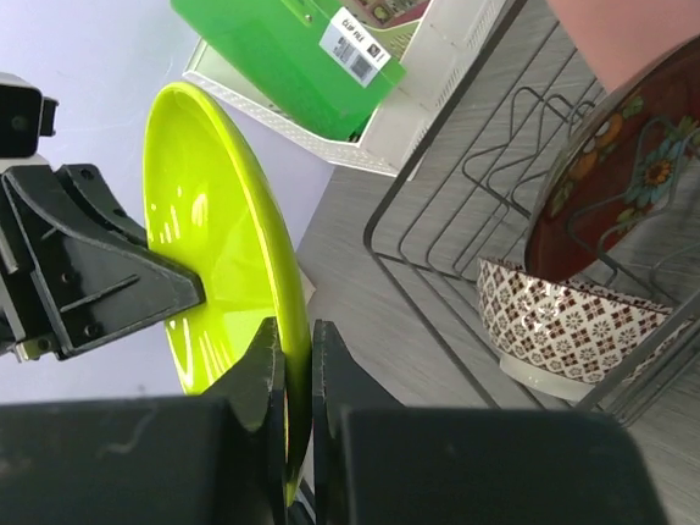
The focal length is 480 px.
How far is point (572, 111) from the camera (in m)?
0.428
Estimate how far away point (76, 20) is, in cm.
63.6
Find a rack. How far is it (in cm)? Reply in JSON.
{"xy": [511, 144], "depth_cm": 47.9}
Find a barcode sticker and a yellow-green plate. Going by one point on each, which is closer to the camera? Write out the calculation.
Barcode sticker: at (345, 40), depth ≈ 49.4 cm
Yellow-green plate: at (212, 217), depth ≈ 19.6 cm
Compare the depths: 19.6 < 49.4
Answer: yellow-green plate
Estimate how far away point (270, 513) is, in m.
0.076
